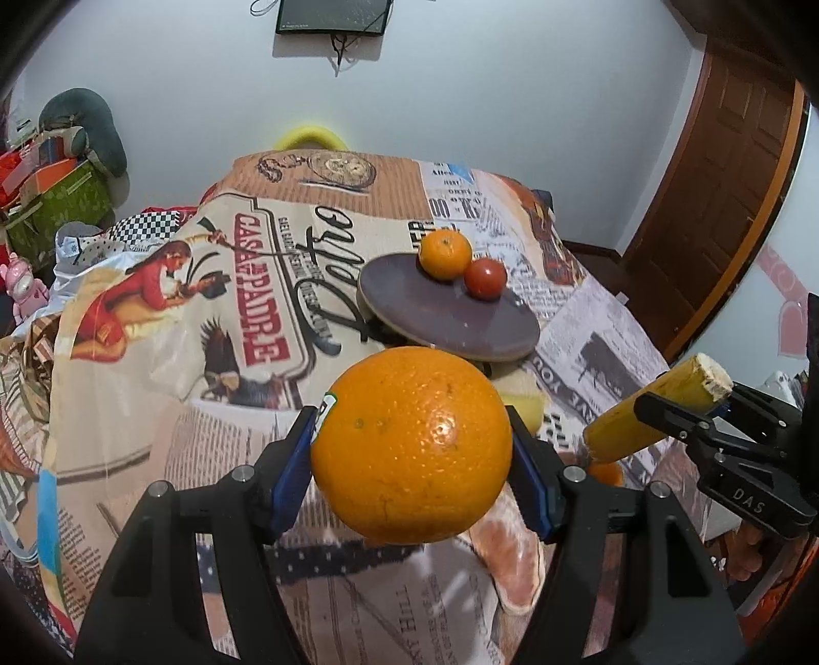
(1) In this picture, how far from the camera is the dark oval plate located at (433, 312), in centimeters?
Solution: Estimated at 32.0 cm.
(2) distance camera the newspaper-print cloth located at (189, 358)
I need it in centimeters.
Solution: It's roughly 21.3 cm from the lens.
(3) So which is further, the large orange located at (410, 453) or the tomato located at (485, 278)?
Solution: It's the tomato.
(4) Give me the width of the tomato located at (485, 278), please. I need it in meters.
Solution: Somewhere near 0.048 m.
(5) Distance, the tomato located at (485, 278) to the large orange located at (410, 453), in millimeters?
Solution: 294 mm or so.
